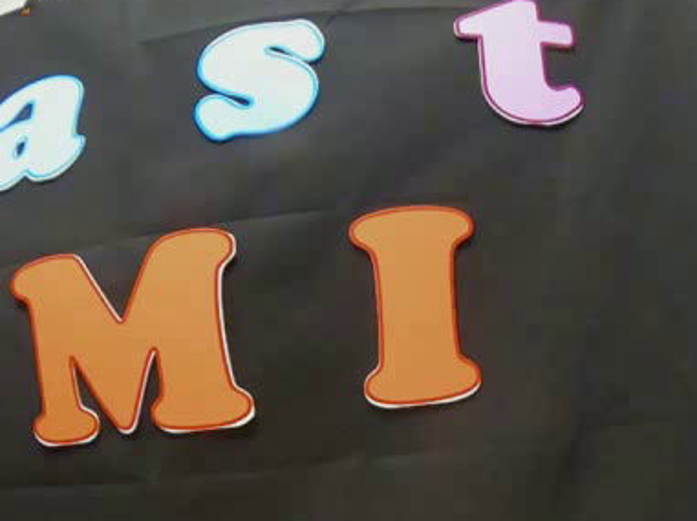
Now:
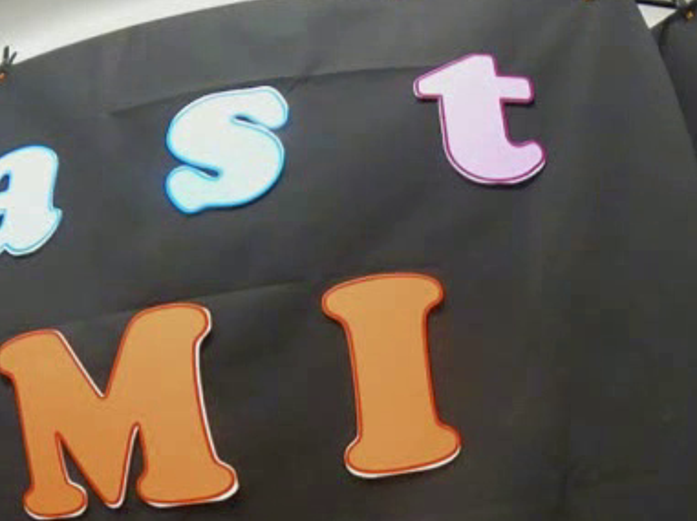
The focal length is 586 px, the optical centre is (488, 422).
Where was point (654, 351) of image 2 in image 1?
[678, 301]
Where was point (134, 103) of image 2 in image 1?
[165, 33]
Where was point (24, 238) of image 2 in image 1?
[45, 165]
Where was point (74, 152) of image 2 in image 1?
[100, 81]
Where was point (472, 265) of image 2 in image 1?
[503, 203]
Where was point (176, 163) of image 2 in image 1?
[206, 92]
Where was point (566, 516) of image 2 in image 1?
[580, 459]
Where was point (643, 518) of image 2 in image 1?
[655, 466]
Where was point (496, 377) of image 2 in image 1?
[521, 316]
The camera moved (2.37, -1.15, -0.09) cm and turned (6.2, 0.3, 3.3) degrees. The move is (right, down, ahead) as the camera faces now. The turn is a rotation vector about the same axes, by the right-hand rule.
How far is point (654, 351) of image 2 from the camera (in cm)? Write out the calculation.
In image 1: (678, 301)
Lens distortion: too large to triangulate
Estimated depth ~ 89.1 cm
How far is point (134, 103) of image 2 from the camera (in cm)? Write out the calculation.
In image 1: (165, 33)
Lens distortion: too large to triangulate
Estimated depth ~ 67.1 cm
